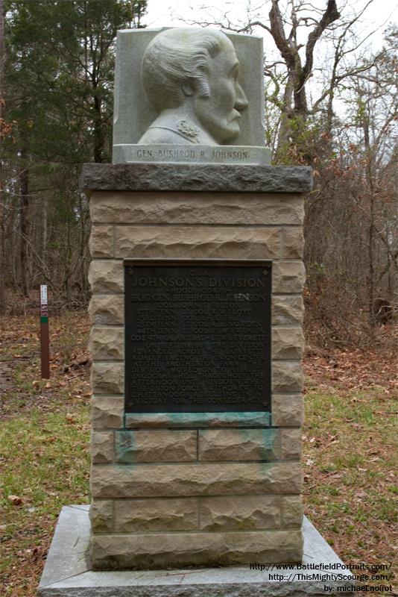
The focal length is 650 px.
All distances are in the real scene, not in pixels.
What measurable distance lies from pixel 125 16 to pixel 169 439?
15.4 m

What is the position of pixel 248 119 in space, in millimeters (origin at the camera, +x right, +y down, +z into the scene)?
(328, -1186, 4273)

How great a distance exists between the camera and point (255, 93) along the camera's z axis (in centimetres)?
428

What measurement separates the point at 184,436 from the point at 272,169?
65.0 inches

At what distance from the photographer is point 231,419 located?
3852mm

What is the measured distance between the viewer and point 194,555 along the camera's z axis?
380cm

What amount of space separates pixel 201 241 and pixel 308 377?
22.9 ft

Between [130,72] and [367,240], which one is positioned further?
[367,240]

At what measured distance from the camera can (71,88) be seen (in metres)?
16.8

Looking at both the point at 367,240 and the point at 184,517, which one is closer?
the point at 184,517

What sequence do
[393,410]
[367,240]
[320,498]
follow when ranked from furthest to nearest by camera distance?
[367,240] > [393,410] > [320,498]

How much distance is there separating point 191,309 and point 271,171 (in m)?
0.94

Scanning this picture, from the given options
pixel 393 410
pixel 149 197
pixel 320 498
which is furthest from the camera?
pixel 393 410

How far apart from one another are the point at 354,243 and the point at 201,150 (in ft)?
36.0

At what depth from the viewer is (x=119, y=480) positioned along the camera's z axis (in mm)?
3787

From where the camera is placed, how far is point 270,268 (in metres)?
3.87

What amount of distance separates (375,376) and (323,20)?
9.87 meters

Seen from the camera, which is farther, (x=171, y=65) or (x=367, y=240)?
(x=367, y=240)

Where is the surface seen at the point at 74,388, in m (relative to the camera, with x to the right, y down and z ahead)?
(-1.88, 1.35, 9.72)

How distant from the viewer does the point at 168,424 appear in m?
3.82

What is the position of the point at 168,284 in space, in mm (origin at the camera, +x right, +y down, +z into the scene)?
(-180, -82, 3855)

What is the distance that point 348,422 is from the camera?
26.0 ft

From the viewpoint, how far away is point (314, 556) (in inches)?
155
